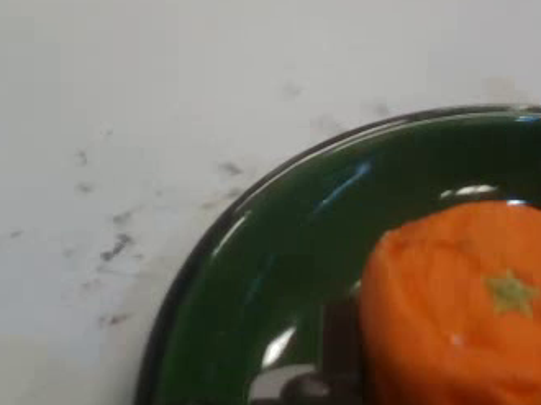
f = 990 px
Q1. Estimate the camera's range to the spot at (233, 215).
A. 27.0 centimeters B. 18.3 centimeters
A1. A.

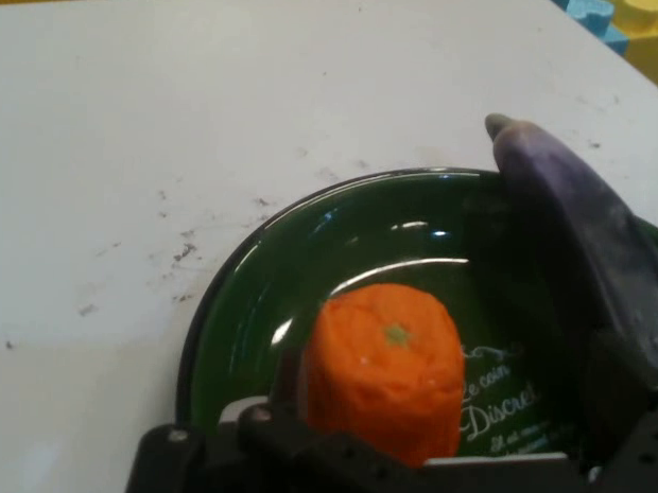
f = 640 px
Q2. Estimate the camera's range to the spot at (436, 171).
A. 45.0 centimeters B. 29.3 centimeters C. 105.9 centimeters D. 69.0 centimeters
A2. B.

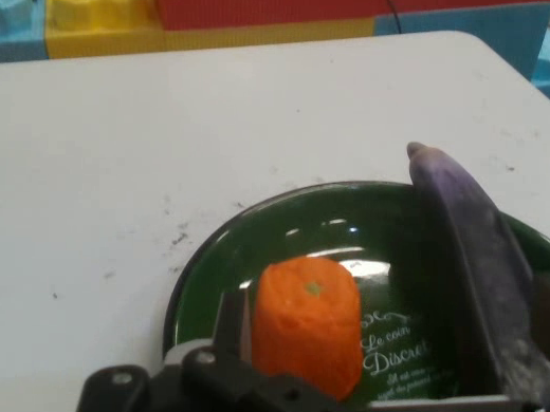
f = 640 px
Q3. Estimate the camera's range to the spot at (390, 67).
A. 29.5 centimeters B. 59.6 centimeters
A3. B.

